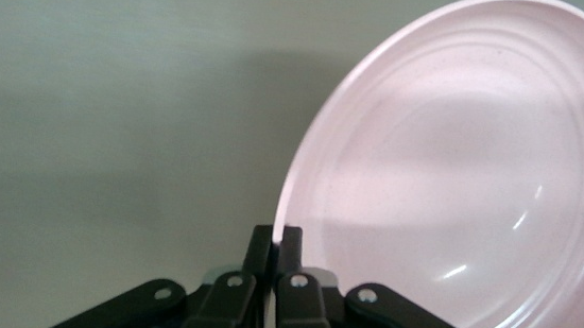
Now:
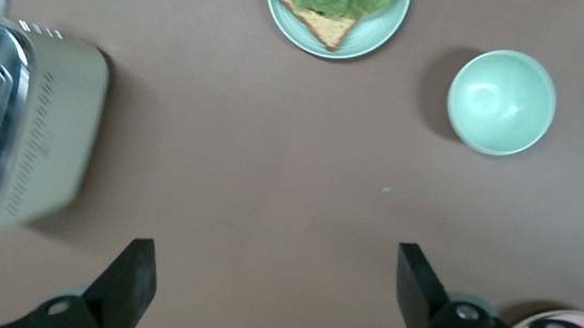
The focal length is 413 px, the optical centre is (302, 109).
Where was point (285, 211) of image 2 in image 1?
[192, 202]
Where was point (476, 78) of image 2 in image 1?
out of view
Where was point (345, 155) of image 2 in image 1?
[253, 69]
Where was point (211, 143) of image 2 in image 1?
[21, 139]
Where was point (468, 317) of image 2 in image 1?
on the gripper
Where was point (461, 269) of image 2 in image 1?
hidden
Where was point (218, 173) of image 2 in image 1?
[54, 184]
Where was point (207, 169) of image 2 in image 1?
[34, 184]
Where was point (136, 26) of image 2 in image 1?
out of view
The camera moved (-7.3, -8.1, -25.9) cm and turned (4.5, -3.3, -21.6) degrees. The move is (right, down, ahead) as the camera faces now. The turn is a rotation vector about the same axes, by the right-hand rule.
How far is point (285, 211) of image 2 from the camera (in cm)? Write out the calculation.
Same point in image 1: (192, 202)
Lens distortion: small
Corrected for the turn = (192, 202) rotated by (-4.5, 3.3, 21.6) degrees = (183, 191)
Disparity in x = 183 − 285 = -102 px
Pixels from centre = 183 − 302 = -119 px
Depth = (focal length × move right − pixels from centre × move ahead) / disparity = (413 × (-7.3) − (-119) × (-25.9)) / (-102) = (-3014.9 − 3082.1) / (-102) = -6097 / (-102) = 59.8 cm
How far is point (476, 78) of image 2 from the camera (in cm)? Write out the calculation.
Same point in image 1: out of view, so can't triangulate
Depth ≈ 56.3 cm
